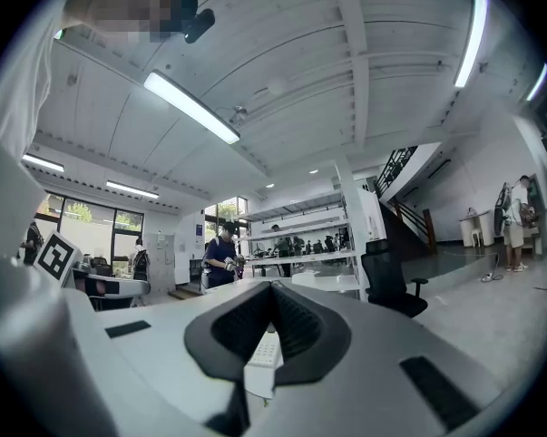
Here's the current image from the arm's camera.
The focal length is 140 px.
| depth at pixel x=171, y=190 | 312.4 cm |
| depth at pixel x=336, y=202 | 228.8 cm |
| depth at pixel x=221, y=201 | 372.7 cm |
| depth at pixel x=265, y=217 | 279.9 cm |
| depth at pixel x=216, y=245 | 186.2 cm |
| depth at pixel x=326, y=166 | 255.4 cm |
